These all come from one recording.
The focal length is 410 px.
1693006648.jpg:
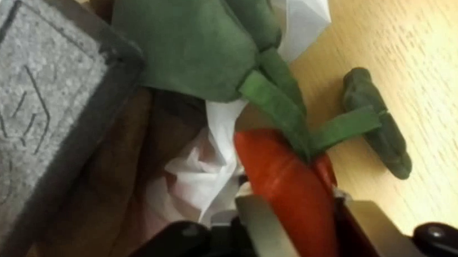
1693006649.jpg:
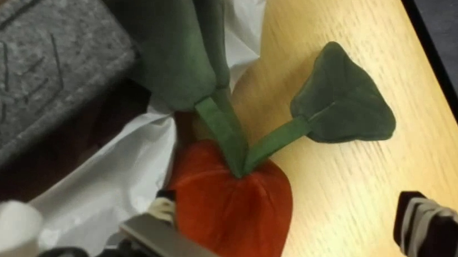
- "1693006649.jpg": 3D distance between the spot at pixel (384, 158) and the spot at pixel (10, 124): 8.2 inches
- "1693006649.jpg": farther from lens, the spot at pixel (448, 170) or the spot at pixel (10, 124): the spot at pixel (448, 170)
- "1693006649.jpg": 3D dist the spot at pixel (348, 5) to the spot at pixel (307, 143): 3.5 inches
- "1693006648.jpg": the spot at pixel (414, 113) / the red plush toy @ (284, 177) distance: 5.4 inches
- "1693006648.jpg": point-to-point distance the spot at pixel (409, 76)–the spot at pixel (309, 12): 3.0 inches
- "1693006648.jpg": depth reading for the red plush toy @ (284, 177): 5.5 inches
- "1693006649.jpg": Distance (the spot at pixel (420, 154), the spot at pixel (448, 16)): 4.5 inches
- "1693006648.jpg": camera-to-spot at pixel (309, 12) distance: 8.4 inches
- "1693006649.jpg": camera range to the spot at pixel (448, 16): 12.0 inches
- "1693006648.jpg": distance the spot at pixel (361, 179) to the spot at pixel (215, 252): 6.0 inches
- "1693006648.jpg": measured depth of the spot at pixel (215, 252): 4.6 inches
